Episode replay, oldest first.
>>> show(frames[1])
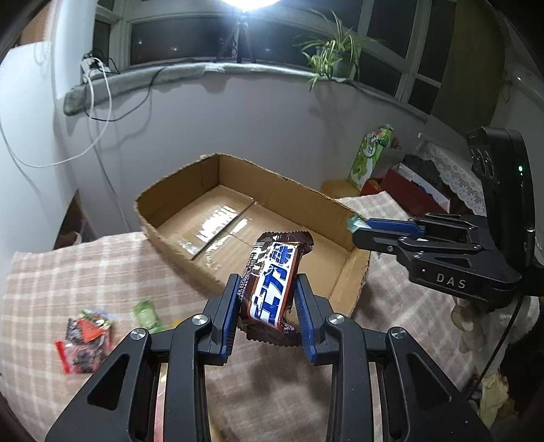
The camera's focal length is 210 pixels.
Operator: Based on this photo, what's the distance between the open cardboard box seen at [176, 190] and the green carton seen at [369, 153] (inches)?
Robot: 30.6 inches
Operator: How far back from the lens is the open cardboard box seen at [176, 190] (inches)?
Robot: 10.6 inches
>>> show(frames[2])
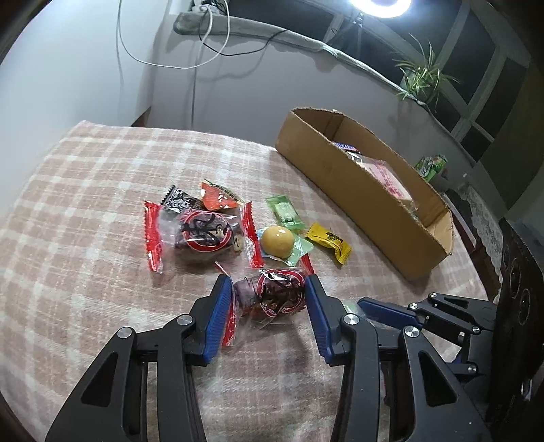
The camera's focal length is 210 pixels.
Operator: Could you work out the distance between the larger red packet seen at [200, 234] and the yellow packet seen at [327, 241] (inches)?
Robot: 4.4 inches
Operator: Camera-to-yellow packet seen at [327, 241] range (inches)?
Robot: 7.3 inches
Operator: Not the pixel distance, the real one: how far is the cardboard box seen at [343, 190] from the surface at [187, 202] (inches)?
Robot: 6.4 inches
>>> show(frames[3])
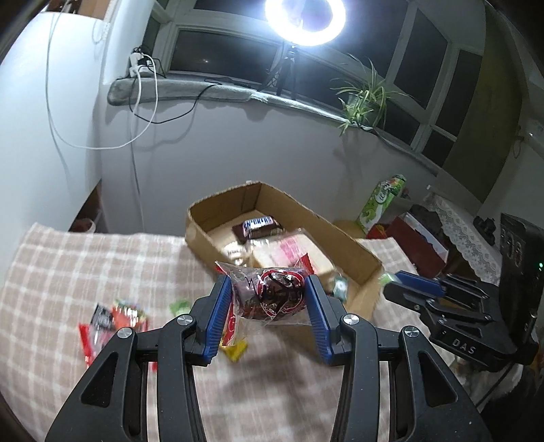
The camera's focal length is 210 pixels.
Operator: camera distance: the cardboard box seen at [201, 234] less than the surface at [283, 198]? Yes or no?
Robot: Yes
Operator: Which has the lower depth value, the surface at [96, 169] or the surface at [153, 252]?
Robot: The surface at [153, 252]
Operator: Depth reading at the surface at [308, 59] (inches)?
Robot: 40.5 inches
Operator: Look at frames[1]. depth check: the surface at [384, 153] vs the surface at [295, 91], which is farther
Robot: The surface at [384, 153]
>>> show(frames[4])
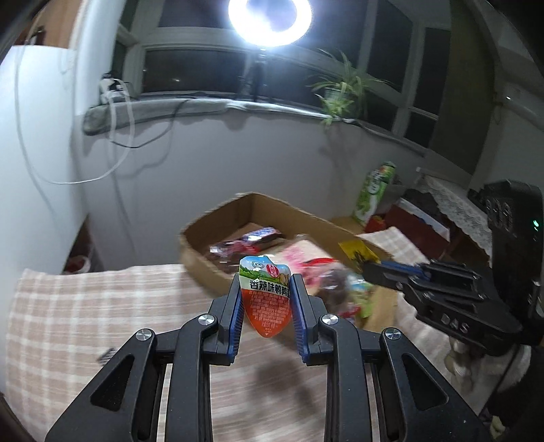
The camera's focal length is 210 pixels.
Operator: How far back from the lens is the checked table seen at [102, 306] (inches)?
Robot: 7.1 inches
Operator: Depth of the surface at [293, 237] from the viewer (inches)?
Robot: 13.5 inches
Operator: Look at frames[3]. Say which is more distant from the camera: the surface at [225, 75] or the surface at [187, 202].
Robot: The surface at [225, 75]
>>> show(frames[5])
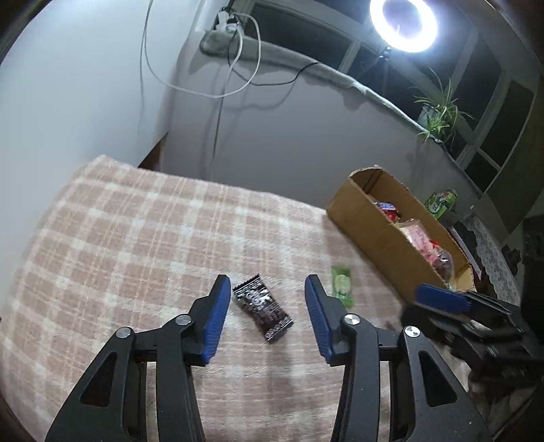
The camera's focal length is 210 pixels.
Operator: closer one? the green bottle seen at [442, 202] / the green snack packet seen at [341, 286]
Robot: The green snack packet
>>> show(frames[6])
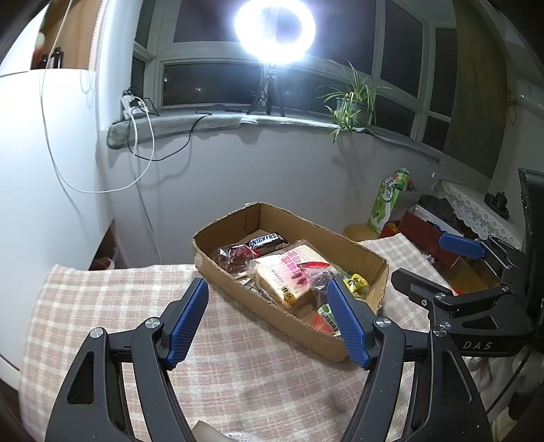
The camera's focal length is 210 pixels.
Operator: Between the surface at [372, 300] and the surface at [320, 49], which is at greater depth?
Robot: The surface at [320, 49]
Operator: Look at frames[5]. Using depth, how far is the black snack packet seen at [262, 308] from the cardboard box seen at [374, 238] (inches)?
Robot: 6.1 inches
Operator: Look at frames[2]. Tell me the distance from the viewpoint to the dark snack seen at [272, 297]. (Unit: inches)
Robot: 4.2 inches
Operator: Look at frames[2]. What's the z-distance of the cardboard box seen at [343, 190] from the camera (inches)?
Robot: 8.6 inches
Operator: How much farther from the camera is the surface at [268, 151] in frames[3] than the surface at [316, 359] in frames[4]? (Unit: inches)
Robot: 22.7 inches
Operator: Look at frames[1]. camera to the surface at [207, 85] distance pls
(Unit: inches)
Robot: 17.8 inches
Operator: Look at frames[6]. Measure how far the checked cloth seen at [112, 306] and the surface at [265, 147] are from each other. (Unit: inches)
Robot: 23.1 inches
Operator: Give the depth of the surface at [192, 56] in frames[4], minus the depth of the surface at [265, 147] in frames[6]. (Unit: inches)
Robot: 9.9 inches
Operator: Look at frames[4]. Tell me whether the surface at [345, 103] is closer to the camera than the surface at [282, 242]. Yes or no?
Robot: No
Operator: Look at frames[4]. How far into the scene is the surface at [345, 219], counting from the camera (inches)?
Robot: 37.2 inches
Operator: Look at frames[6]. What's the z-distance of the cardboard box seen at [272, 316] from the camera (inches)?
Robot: 8.8 inches
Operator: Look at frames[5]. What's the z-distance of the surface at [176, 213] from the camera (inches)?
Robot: 7.3 inches
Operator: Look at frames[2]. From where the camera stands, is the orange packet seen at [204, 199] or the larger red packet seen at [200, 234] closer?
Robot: The larger red packet
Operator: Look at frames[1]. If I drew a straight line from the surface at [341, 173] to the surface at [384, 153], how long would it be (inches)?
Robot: 8.7 inches
